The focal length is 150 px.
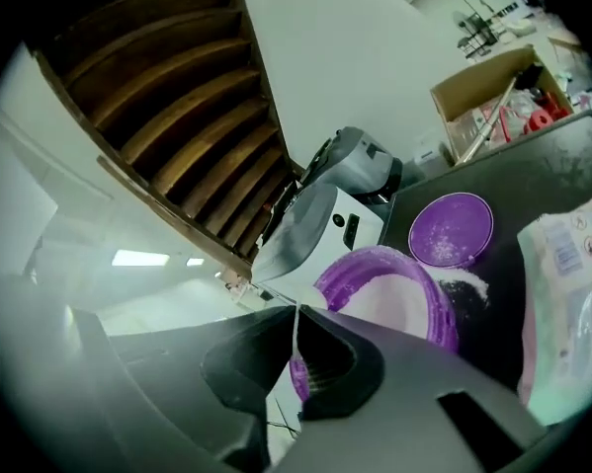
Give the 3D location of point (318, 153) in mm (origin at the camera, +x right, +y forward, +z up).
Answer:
(153, 932, 568)

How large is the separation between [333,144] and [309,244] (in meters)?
0.736

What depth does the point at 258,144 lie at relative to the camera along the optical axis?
1220 mm

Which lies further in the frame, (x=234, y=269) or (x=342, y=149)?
(x=234, y=269)

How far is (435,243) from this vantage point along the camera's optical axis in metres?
0.220

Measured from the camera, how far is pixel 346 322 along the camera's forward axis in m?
0.078

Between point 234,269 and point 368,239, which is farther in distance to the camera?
point 234,269

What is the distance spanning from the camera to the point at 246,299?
3.783 m

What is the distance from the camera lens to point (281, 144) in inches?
59.20

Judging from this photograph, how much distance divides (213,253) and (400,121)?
2.023m

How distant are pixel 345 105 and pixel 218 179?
116.3cm

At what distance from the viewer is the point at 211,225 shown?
4.000 ft

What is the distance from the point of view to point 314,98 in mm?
953

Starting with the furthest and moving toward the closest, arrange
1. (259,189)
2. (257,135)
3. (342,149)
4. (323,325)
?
(259,189), (257,135), (342,149), (323,325)

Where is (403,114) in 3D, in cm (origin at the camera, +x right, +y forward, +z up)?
(77.1, 73.7, 88.5)

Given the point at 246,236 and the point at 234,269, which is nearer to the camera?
the point at 234,269

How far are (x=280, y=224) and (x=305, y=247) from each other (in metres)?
0.165

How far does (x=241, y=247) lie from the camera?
1.692 m

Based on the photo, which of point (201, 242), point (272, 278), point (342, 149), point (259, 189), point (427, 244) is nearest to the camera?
point (427, 244)

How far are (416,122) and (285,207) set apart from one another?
1187 mm

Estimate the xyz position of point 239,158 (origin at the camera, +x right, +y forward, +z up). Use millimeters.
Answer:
(-484, 1147, 663)

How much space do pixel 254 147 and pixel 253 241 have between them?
3.407ft

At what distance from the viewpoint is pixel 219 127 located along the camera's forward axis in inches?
35.00
